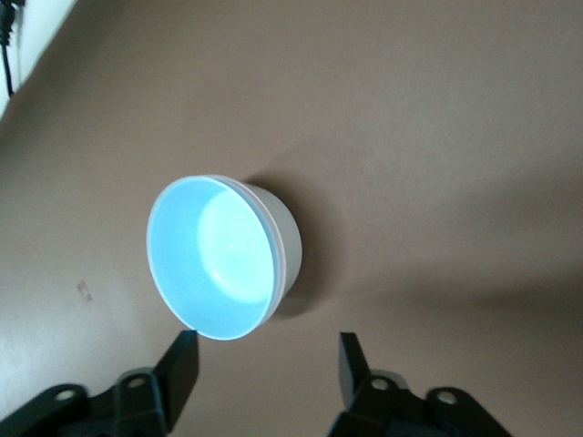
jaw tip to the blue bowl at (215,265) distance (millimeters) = 162
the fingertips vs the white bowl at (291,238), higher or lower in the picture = lower
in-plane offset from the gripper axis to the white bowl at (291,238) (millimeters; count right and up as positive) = [10, 36]
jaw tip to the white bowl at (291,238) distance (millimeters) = 101
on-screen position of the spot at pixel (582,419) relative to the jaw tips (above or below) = below
